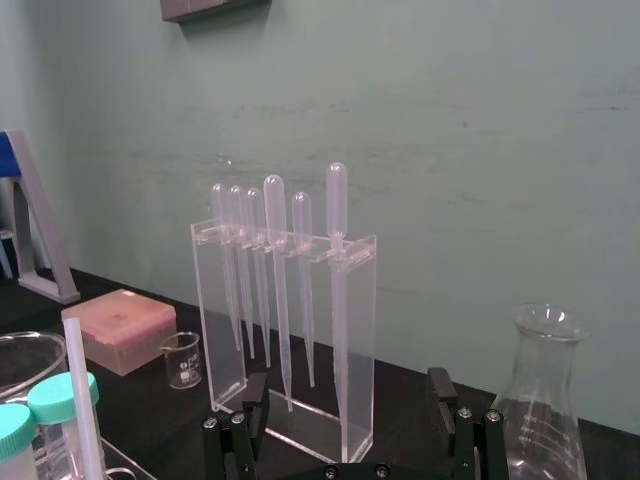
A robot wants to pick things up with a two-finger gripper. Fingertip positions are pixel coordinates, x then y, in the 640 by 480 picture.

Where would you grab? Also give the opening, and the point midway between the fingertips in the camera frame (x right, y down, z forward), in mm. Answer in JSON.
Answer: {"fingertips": [[154, 372], [212, 357]], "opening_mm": 61, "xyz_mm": [-154, 130, 432]}

